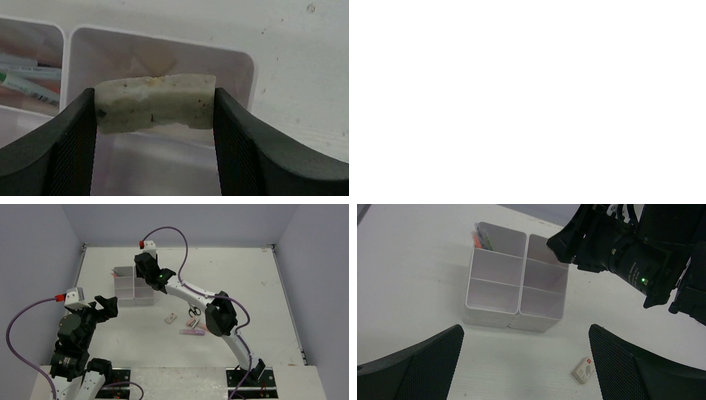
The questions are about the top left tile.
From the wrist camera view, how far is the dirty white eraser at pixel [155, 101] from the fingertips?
0.4 in
